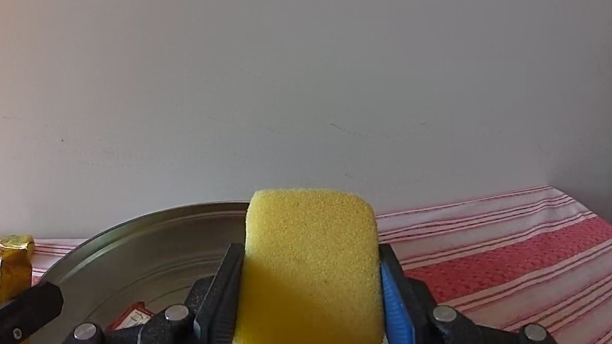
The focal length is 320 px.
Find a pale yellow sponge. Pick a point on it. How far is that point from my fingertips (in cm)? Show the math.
Where the fingertips would meet: pixel (309, 257), depth ~ 12.9 cm
Pale yellow sponge: pixel (311, 295), depth ~ 9.4 cm
Forward = object depth - fingertip depth = 9.4 - 12.9 = -3.5 cm
Right of the fingertips ~ 0.0 cm
Down from the fingertips ~ 0.3 cm
Total distance = sqrt(forward**2 + right**2 + down**2) = sqrt((-3.5)**2 + 0.0**2 + 0.3**2) = 3.5 cm
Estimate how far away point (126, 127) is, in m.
0.314
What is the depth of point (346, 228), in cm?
10.9
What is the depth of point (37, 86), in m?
0.282
